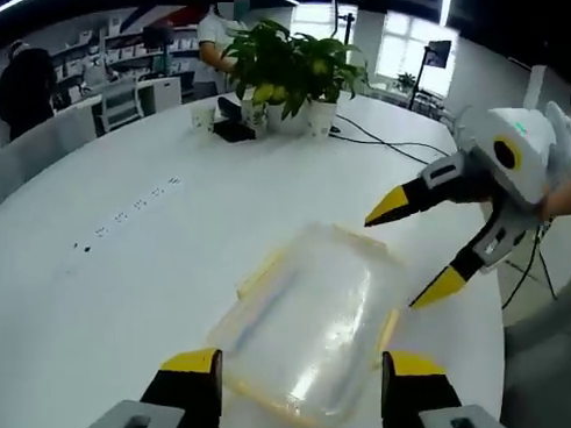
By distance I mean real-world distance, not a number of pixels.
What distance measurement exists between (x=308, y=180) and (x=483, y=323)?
384 millimetres

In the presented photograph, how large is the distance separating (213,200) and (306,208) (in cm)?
15.1

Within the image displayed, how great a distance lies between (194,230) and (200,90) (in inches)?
50.81

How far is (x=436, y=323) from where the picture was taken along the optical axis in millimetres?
230

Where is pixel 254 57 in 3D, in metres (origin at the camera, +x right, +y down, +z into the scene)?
(-0.082, -0.384, 0.511)

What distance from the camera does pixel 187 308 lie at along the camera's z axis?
0.763ft

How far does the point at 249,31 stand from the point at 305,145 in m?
0.355

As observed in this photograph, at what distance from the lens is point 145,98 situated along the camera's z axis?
8.178 ft

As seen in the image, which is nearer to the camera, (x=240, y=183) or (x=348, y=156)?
(x=240, y=183)

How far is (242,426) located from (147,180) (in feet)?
1.468

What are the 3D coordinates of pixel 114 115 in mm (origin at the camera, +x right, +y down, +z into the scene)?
(-1997, -1194, 2192)

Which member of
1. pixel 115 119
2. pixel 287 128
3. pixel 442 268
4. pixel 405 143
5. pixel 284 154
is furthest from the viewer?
pixel 115 119

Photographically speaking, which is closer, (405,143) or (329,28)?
(405,143)

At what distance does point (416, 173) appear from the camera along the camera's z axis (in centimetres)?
56.4

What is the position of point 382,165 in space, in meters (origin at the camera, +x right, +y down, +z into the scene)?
(0.234, -0.123, 0.566)

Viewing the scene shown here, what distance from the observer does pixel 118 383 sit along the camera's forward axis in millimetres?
151

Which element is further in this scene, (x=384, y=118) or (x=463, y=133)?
(x=463, y=133)

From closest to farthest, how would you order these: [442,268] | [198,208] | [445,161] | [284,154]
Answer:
[445,161]
[442,268]
[198,208]
[284,154]

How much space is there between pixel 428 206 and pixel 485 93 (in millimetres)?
5439

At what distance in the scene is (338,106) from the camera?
43.78 inches

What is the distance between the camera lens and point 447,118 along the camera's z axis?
2.842 meters

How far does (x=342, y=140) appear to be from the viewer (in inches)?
26.75

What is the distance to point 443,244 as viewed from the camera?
0.347 metres
